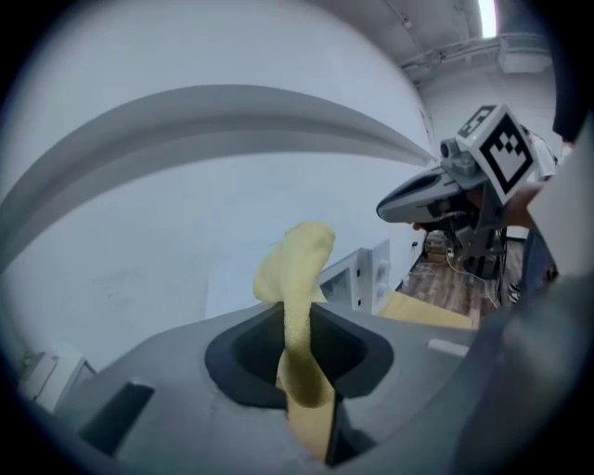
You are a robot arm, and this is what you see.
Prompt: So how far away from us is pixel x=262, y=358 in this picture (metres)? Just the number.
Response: 0.074

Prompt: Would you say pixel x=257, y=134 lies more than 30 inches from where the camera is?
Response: no

